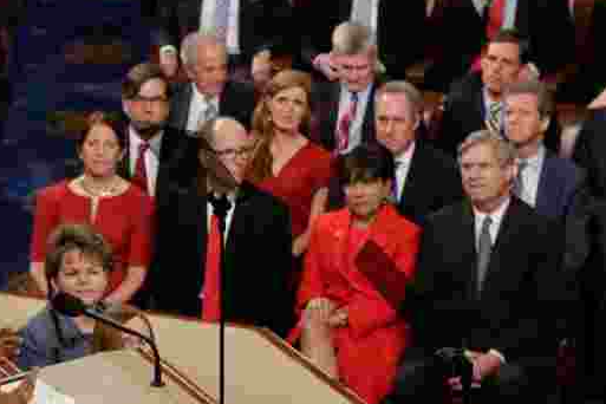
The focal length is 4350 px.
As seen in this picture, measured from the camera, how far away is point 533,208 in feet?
35.9

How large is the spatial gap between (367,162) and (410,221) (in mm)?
517

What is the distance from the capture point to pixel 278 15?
1363 cm

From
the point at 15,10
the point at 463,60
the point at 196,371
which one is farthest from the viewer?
the point at 15,10

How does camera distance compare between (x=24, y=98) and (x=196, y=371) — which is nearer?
(x=196, y=371)

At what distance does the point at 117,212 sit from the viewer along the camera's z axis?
37.1 feet

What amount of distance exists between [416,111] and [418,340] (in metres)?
1.03

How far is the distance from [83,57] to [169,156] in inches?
127

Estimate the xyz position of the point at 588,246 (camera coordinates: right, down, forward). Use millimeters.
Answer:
(746, 115, 11371)

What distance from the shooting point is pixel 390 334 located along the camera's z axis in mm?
10754

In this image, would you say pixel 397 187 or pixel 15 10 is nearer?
pixel 397 187

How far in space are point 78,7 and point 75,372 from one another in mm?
8387

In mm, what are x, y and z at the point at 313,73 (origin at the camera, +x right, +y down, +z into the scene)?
(32, -390, 13242)

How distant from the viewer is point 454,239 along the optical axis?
1073 cm

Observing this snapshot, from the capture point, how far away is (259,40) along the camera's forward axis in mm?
13604

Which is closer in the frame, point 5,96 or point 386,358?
point 386,358

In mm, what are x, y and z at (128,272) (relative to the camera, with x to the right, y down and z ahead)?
(-459, 185, 11426)

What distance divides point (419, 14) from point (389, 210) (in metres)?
2.62

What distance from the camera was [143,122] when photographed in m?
12.0

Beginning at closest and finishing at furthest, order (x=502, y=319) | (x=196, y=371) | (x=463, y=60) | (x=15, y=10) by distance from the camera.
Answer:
(x=196, y=371) < (x=502, y=319) < (x=463, y=60) < (x=15, y=10)

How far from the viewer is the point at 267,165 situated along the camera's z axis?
11867mm

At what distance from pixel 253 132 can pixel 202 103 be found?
541 mm

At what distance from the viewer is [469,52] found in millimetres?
13360
